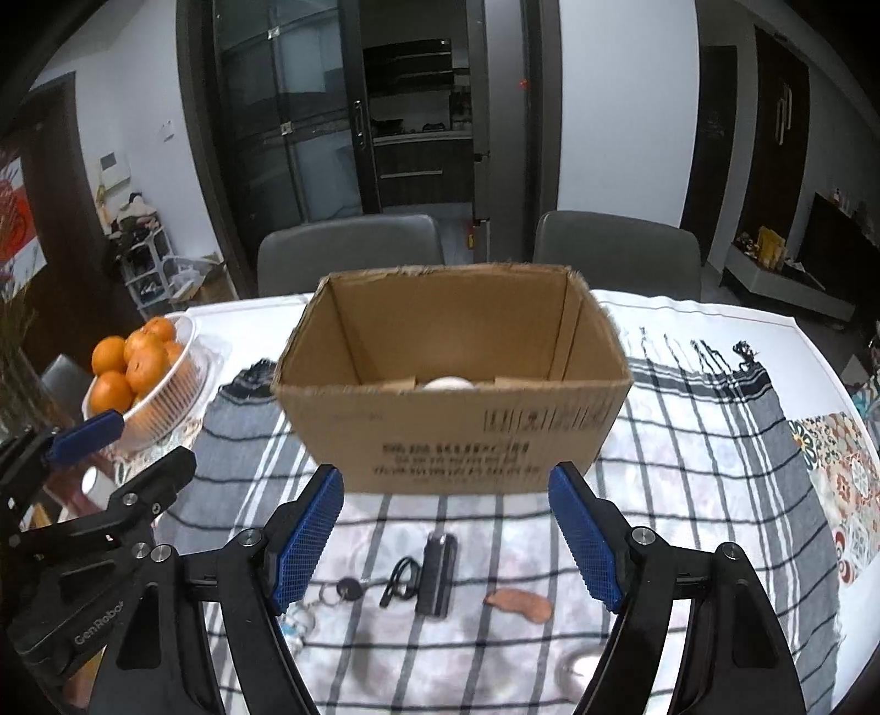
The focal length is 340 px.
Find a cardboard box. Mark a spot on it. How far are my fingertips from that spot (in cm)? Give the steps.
Where the fingertips would meet: pixel (447, 472), depth: about 12.9 cm
Cardboard box: pixel (527, 334), depth: about 33.8 cm
Forward = object depth - fingertip depth = 33.8 - 12.9 = 20.9 cm
Right of the fingertips: about 8.3 cm
Down from the fingertips: about -8.2 cm
Distance = sqrt(forward^2 + right^2 + down^2) = sqrt(20.9^2 + 8.3^2 + (-8.2)^2) = 23.9 cm
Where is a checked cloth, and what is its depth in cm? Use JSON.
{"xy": [701, 460], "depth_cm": 29.3}
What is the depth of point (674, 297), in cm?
54.4
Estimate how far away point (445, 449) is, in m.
0.232
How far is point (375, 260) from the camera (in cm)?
56.3
